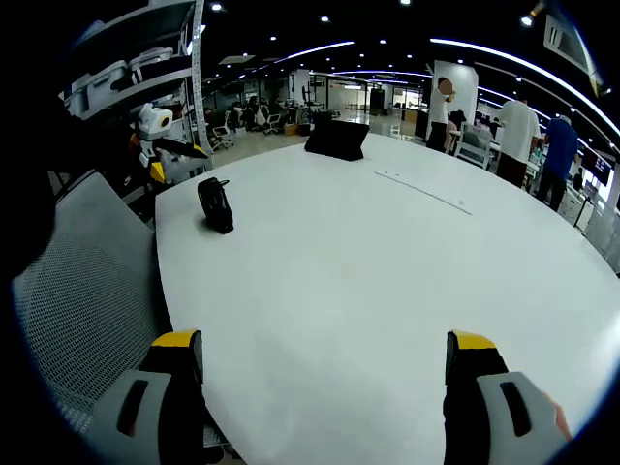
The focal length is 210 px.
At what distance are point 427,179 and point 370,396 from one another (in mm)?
593

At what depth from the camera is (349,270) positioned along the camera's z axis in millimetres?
279

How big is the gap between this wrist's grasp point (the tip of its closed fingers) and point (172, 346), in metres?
0.09

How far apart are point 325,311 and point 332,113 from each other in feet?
17.81

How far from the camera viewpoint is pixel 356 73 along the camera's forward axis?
4.90 metres

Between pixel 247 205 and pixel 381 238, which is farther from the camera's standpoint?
pixel 247 205

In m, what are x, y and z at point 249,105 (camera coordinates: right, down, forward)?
(-1.725, -3.352, 4.217)

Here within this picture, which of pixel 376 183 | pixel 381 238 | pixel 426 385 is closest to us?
pixel 426 385

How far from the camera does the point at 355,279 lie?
10.47 inches

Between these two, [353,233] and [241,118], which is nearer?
[353,233]

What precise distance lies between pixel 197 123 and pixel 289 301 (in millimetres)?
1148

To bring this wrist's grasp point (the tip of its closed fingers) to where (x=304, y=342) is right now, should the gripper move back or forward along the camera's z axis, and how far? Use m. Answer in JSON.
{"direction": "forward", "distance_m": 0.073}

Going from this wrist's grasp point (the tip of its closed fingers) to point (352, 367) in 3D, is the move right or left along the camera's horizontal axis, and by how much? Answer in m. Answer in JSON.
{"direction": "right", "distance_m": 0.030}

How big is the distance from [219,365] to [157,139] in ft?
1.45

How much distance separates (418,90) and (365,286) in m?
6.49

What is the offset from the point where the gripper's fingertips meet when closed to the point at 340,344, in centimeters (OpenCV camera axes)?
(2.0, 5.1, 7.0)

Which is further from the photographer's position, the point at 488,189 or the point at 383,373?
the point at 488,189

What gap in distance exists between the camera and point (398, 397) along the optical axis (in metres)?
0.14

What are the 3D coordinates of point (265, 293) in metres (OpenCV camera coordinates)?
(-0.066, 0.071, 0.250)

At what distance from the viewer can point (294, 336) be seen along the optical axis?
0.669 feet

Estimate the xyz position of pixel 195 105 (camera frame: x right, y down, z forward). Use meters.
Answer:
(-0.667, -0.721, 0.798)

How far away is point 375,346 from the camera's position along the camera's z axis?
0.19 m

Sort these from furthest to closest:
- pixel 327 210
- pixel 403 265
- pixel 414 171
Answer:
pixel 414 171 → pixel 327 210 → pixel 403 265

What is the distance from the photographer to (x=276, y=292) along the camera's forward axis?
252 millimetres

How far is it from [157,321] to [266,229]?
242 millimetres

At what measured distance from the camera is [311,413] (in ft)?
0.45

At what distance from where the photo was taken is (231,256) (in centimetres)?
30.3
